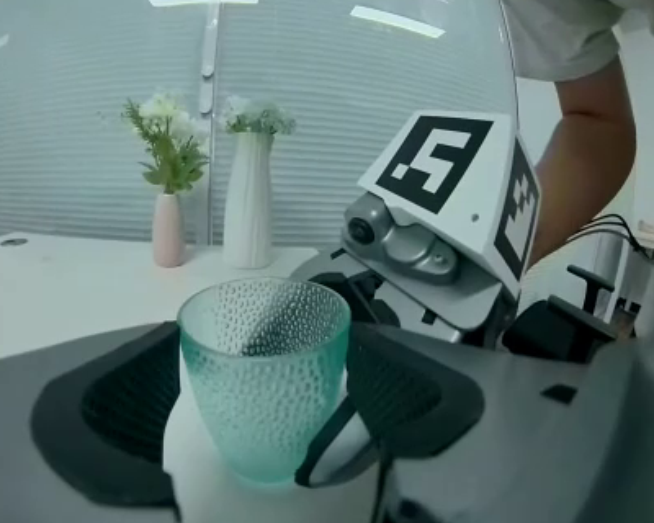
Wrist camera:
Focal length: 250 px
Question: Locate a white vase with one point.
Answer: [246, 213]

